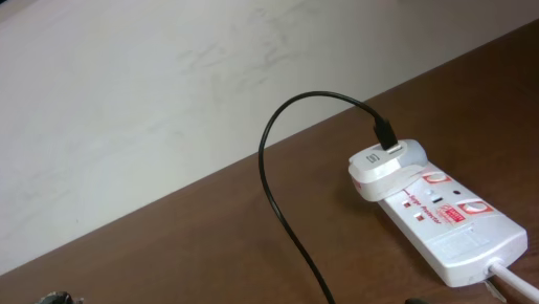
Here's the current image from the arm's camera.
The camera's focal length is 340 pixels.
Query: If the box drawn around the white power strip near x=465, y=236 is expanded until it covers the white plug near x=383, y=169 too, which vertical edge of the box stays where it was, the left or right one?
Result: right
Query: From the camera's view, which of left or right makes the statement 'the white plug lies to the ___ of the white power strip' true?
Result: left
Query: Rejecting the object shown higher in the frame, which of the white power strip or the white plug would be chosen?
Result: the white power strip
